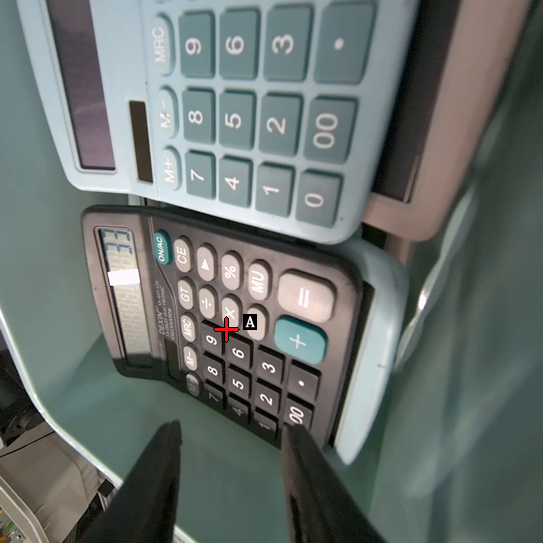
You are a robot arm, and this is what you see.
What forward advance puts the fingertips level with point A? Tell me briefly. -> 67mm.
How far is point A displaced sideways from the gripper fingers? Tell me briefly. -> Close to 5mm to the left.
